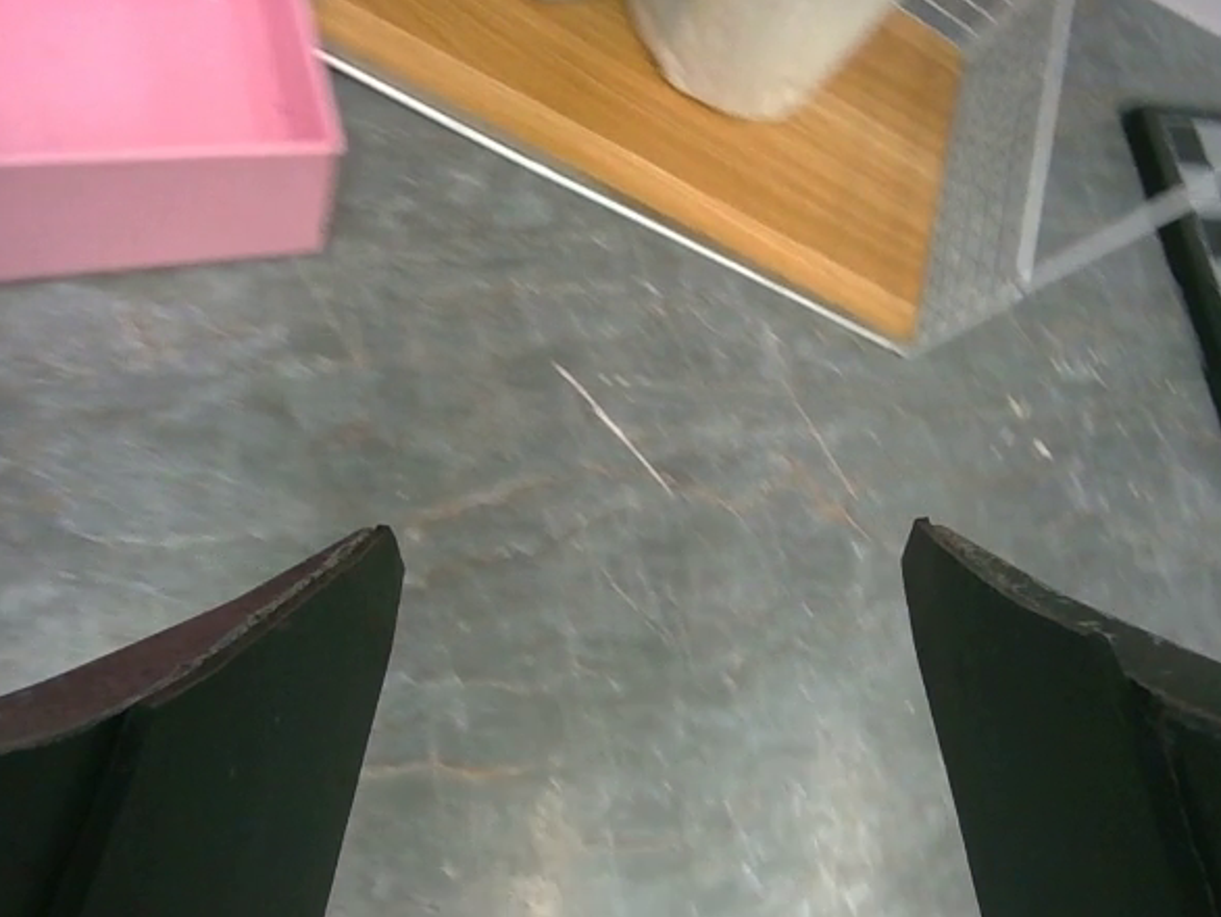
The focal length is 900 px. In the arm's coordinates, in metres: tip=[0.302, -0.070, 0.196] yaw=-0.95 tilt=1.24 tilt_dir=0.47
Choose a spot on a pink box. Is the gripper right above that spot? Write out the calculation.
Pink box: at (48, 111)
Spot straight below the gripper: (437, 649)
Offset right in the image ≈ -0.145 m
Offset up in the image ≈ 0.172 m
Image right, in the arm's axes = (cos(yaw), sin(yaw)) = (cos(-0.95), sin(-0.95)) = (0.582, -0.813)
Image up, in the arm's axes = (-sin(yaw), cos(yaw)) = (0.813, 0.582)
Move = offset right × image right + offset up × image up = -0.145 × (0.582, -0.813) + 0.172 × (0.813, 0.582) = (0.055, 0.218) m
Target = tip + move = (0.302, -0.070) + (0.055, 0.218) = (0.357, 0.148) m
Distance to move = √(0.055² + 0.218²) = 0.225 m
Lined up (within 0.02 m)? 0.225 ≥ 0.02, so no
